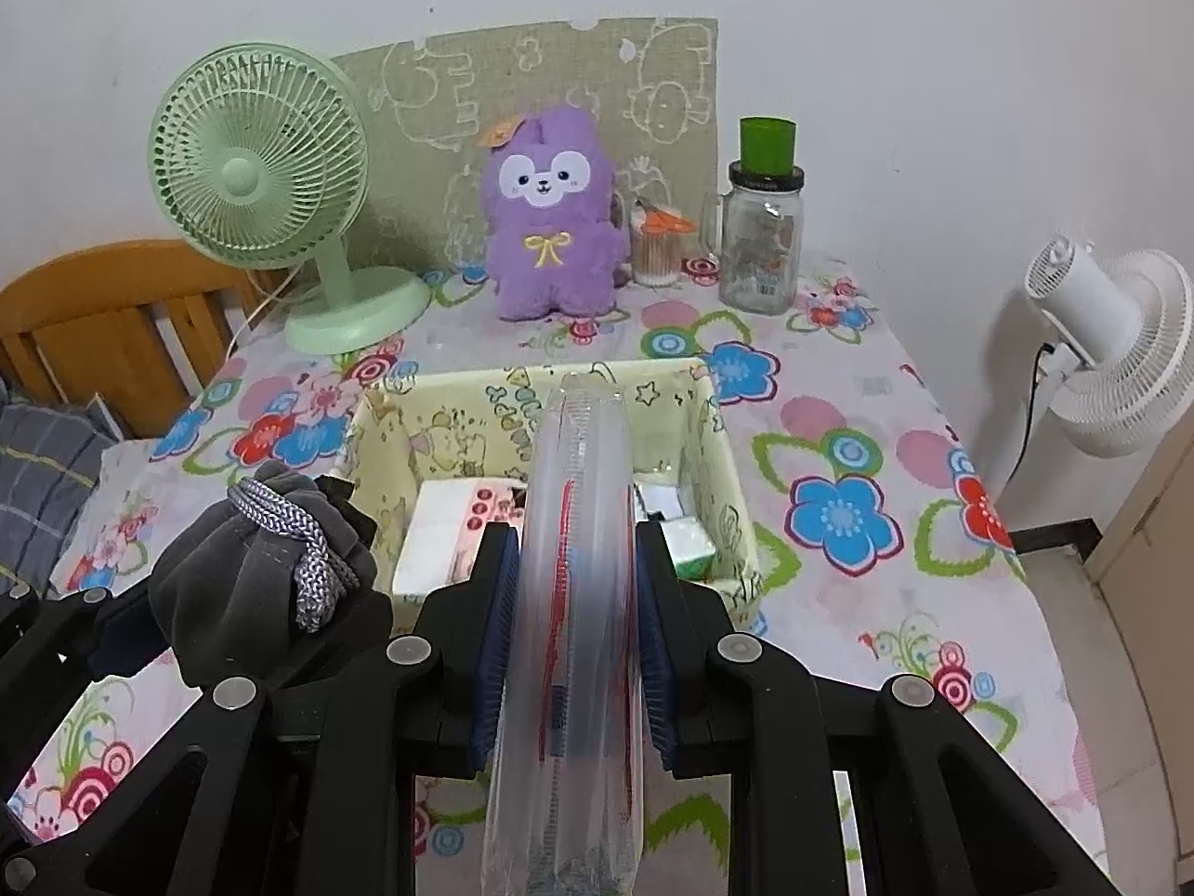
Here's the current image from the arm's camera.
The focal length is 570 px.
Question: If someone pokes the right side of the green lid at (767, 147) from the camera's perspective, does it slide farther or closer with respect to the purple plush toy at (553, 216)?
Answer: closer

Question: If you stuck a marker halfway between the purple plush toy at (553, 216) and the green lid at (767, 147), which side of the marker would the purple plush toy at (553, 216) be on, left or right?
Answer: left

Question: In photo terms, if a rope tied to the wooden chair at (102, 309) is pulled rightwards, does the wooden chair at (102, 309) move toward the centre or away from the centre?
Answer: toward the centre

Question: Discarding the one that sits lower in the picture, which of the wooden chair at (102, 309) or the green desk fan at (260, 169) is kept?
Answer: the green desk fan

